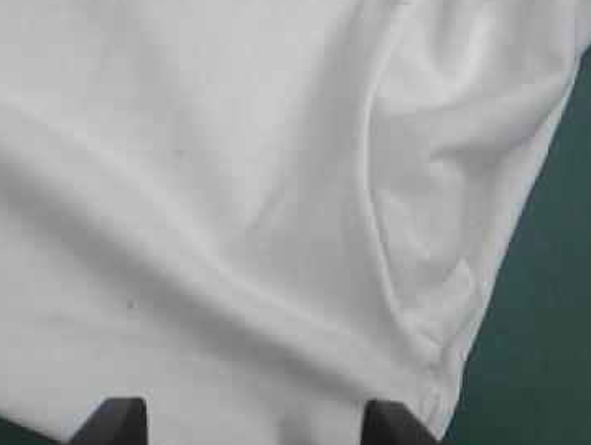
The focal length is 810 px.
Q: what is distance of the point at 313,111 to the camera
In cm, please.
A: 29.2cm
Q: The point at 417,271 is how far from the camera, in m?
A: 0.258m
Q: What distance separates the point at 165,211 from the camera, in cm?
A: 29.3cm
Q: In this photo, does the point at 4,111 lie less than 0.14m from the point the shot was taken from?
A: no
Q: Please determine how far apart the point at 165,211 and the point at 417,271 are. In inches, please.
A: 3.7in
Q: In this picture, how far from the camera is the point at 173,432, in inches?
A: 11.1in
